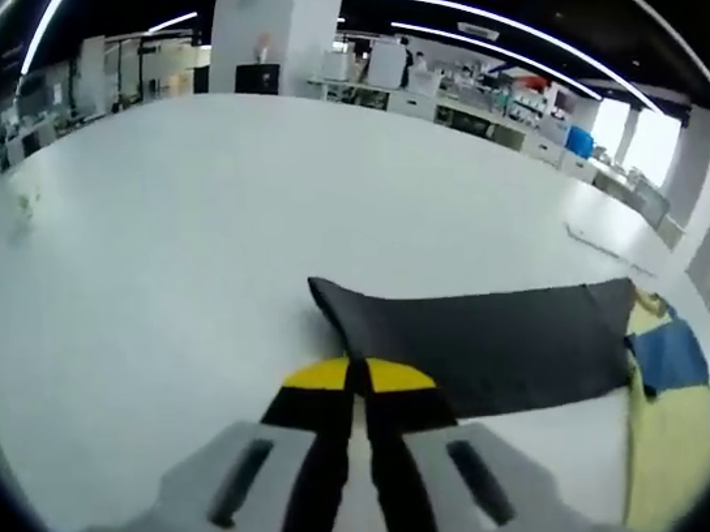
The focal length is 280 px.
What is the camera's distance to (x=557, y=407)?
14.2 cm

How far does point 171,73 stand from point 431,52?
5638 mm

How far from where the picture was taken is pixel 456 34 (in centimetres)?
431.7

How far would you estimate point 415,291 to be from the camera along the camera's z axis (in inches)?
8.68

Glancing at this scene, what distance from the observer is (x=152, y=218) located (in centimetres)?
24.2

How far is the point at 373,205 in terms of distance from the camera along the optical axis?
0.322m

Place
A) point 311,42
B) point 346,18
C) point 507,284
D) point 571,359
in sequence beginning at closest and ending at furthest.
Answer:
point 571,359 < point 507,284 < point 311,42 < point 346,18

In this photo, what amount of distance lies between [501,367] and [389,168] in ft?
1.150

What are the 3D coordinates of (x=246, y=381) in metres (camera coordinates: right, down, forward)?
(-0.064, 0.069, 0.143)

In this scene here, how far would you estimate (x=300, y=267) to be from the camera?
22.3 cm

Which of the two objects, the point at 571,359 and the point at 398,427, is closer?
the point at 398,427

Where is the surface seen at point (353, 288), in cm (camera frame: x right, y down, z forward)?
(-0.2, 1.8, 21.4)

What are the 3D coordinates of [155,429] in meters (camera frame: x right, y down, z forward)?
(-0.111, 0.095, 0.104)

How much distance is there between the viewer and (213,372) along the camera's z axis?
14.2 cm

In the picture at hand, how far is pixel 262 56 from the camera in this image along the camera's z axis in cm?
173.8

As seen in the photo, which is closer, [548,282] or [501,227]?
[548,282]

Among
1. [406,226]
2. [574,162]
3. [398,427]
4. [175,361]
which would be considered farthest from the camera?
[574,162]

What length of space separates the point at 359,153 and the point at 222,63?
2593 millimetres

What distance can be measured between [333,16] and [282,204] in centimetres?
314.5

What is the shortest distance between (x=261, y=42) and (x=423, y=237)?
98.67 inches

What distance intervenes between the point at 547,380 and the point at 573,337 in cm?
7.0

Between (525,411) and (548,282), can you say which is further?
(548,282)

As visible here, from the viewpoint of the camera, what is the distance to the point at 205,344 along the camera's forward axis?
0.508 feet
